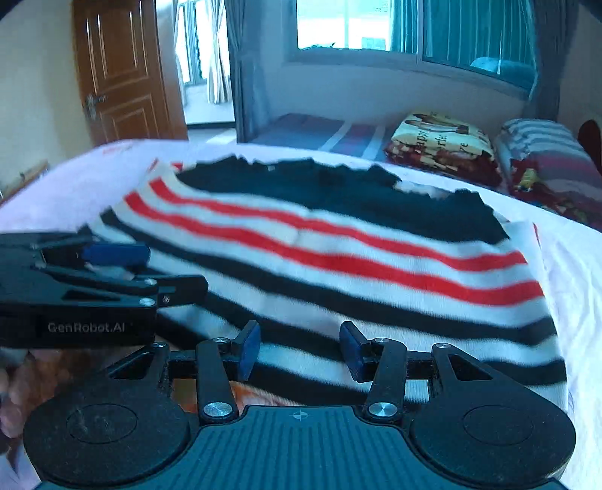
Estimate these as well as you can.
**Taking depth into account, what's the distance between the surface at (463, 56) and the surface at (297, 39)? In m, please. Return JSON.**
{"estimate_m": 1.13}

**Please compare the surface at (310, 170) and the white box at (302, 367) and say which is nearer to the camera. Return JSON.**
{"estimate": null}

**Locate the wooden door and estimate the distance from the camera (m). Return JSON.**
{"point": [120, 71], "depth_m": 1.45}

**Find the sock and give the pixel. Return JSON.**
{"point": null}

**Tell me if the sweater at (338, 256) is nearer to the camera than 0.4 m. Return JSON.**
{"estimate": true}

